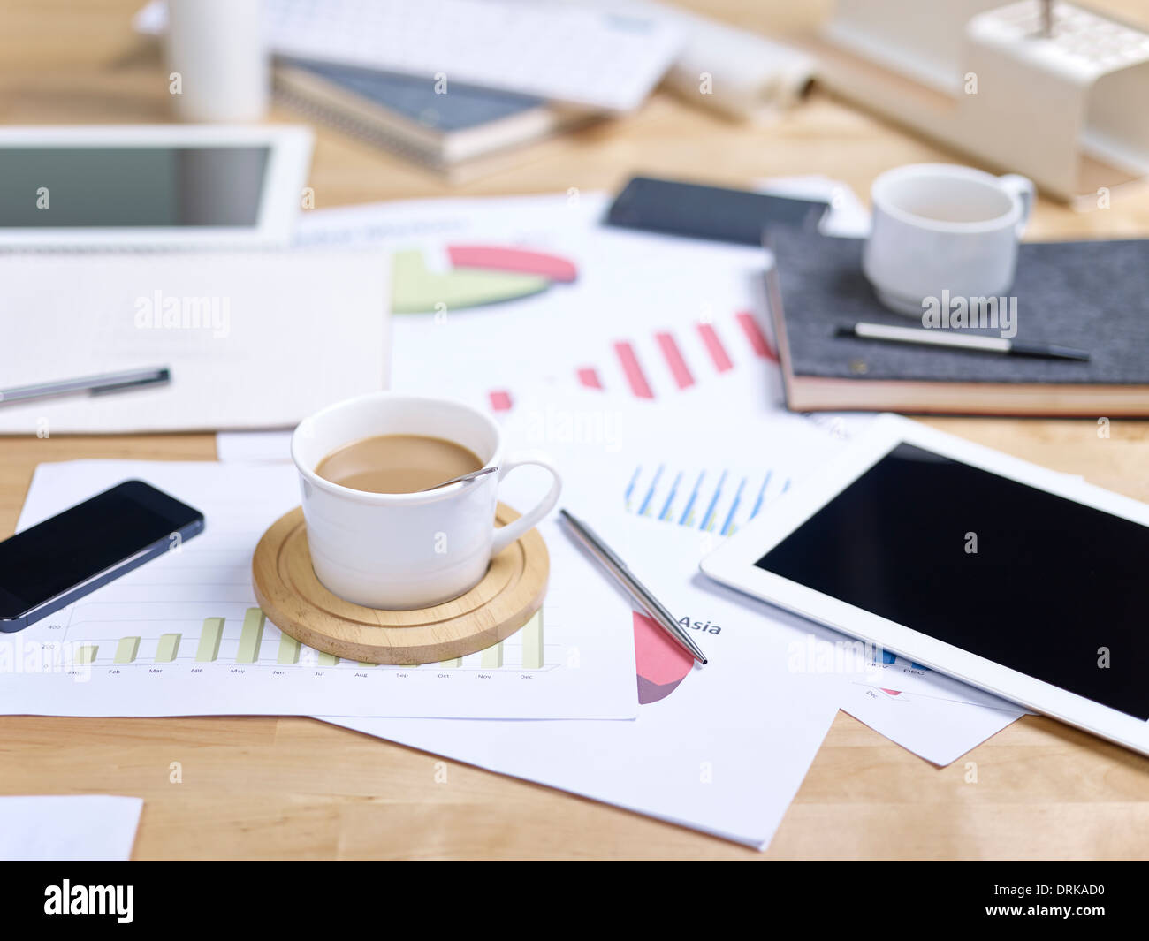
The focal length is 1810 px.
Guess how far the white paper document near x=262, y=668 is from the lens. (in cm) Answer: 73.0 centimeters
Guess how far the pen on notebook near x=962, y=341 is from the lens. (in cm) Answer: 91.0 centimeters
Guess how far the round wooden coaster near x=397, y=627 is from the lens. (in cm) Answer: 73.5 centimeters
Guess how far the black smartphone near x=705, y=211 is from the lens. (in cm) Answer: 106.3 centimeters
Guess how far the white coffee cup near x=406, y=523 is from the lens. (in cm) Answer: 71.2 centimeters
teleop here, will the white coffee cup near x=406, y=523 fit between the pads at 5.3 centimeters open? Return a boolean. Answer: false
